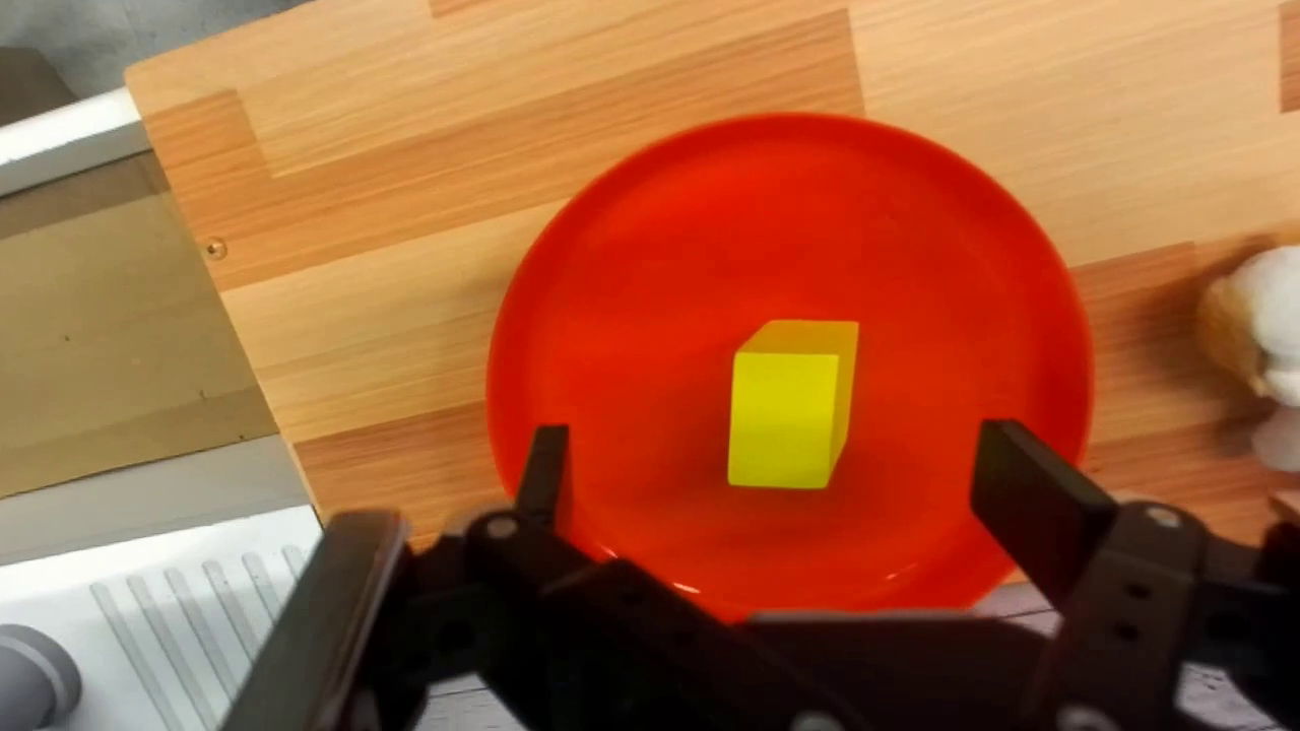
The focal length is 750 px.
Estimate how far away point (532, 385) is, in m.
0.261
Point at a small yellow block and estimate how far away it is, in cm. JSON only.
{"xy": [792, 369], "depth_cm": 18.9}
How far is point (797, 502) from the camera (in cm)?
25.8
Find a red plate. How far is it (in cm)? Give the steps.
Location: (800, 216)
Edges: (487, 381), (1089, 348)
Apparent size = √((1089 − 487)² + (381 − 348)²) = 603 px
True size ≈ 18.6 cm
Depth = focal length × true size / apparent size = 750 × 18.6 / 603 = 23.1 cm
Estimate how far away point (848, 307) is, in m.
0.239
